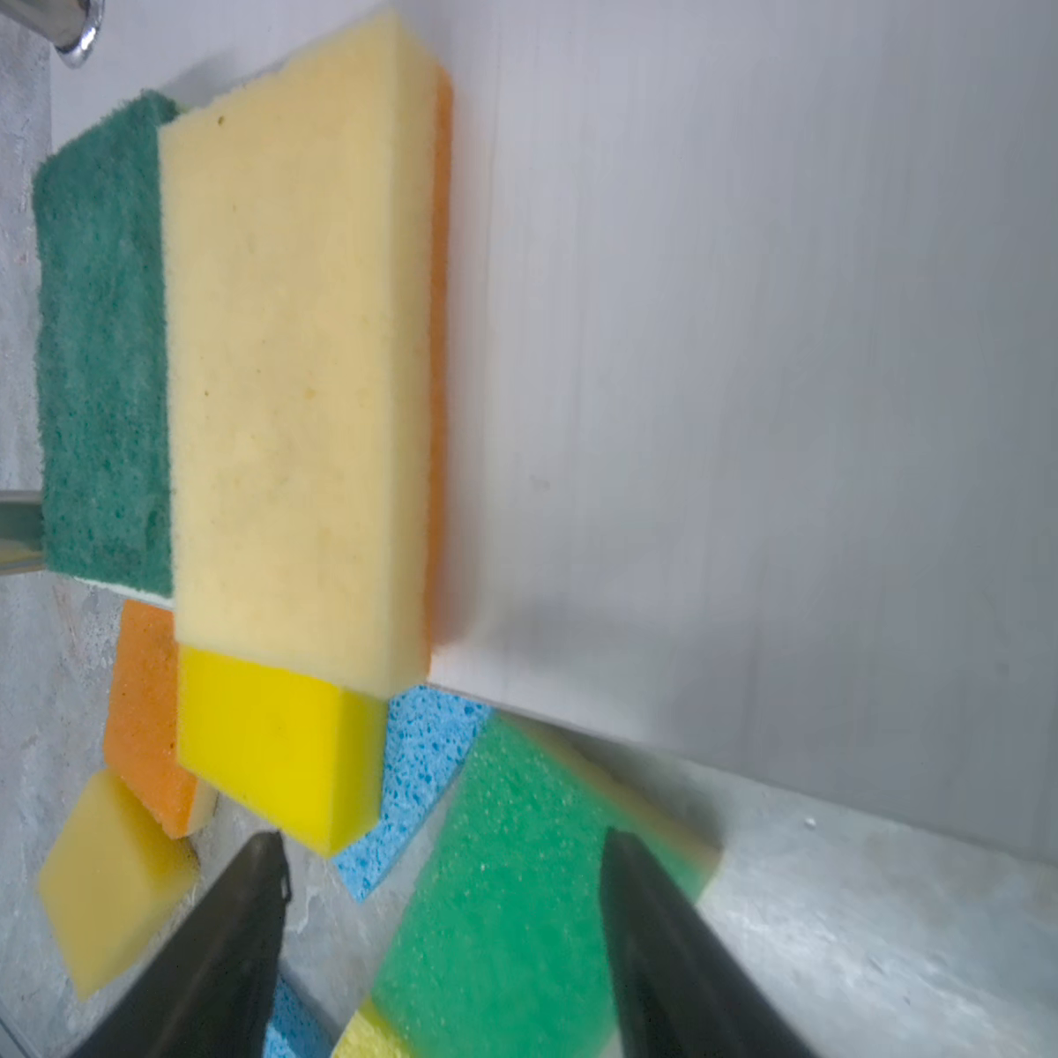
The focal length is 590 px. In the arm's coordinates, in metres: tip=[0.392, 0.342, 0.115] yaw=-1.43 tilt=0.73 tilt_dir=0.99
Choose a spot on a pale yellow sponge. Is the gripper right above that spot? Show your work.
Pale yellow sponge: at (307, 170)
Spot straight below the gripper: (521, 793)
Offset right in the picture ≈ -0.032 m
Offset up in the picture ≈ 0.116 m
Picture right, in the arm's axes = (cos(yaw), sin(yaw)) = (cos(-1.43), sin(-1.43)) = (0.140, -0.990)
Picture up, in the arm's axes = (-sin(yaw), cos(yaw)) = (0.990, 0.140)
Move = offset right · picture right + offset up · picture up = -0.032 · (0.140, -0.990) + 0.116 · (0.990, 0.140) = (0.110, 0.048) m
New position = tip + move = (0.392, 0.342) + (0.110, 0.048) = (0.502, 0.390) m
Distance to move = √(0.110² + 0.048²) = 0.120 m
Lined up (within 0.02 m)? 0.120 ≥ 0.02, so no
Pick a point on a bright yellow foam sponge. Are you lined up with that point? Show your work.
Bright yellow foam sponge: at (284, 740)
Spot straight below the gripper: (521, 793)
Offset right in the picture ≈ -0.099 m
Offset up in the picture ≈ -0.015 m, after correcting for the viewing angle (in raw pixels, the point is above the landing spot)
Picture right, in the arm's axes = (cos(yaw), sin(yaw)) = (cos(-1.43), sin(-1.43)) = (0.140, -0.990)
Picture up, in the arm's axes = (-sin(yaw), cos(yaw)) = (0.990, 0.140)
Move = offset right · picture right + offset up · picture up = -0.099 · (0.140, -0.990) + (-0.015) · (0.990, 0.140) = (-0.029, 0.096) m
New position = tip + move = (0.392, 0.342) + (-0.029, 0.096) = (0.363, 0.438) m
Distance to move = √((-0.029)² + 0.096²) = 0.100 m
Lined up (within 0.02 m)? 0.100 ≥ 0.02, so no
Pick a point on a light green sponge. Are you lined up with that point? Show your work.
Light green sponge: at (495, 972)
Spot straight below the gripper: (521, 793)
Offset right in the picture ≈ -0.032 m
Offset up in the picture ≈ -0.076 m
Picture right, in the arm's axes = (cos(yaw), sin(yaw)) = (cos(-1.43), sin(-1.43)) = (0.140, -0.990)
Picture up, in the arm's axes = (-sin(yaw), cos(yaw)) = (0.990, 0.140)
Move = offset right · picture right + offset up · picture up = -0.032 · (0.140, -0.990) + (-0.076) · (0.990, 0.140) = (-0.080, 0.021) m
New position = tip + move = (0.392, 0.342) + (-0.080, 0.021) = (0.312, 0.363) m
Distance to move = √((-0.080)² + 0.021²) = 0.083 m
Lined up (within 0.02 m)? 0.083 ≥ 0.02, so no
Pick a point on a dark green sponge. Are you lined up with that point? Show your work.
Dark green sponge: at (101, 361)
Spot straight below the gripper: (521, 793)
Offset right in the picture ≈ -0.113 m
Offset up in the picture ≈ 0.093 m
Picture right, in the arm's axes = (cos(yaw), sin(yaw)) = (cos(-1.43), sin(-1.43)) = (0.140, -0.990)
Picture up, in the arm's axes = (-sin(yaw), cos(yaw)) = (0.990, 0.140)
Move = offset right · picture right + offset up · picture up = -0.113 · (0.140, -0.990) + 0.093 · (0.990, 0.140) = (0.076, 0.125) m
New position = tip + move = (0.392, 0.342) + (0.076, 0.125) = (0.468, 0.467) m
Distance to move = √(0.076² + 0.125²) = 0.146 m
Lined up (within 0.02 m)? 0.146 ≥ 0.02, so no
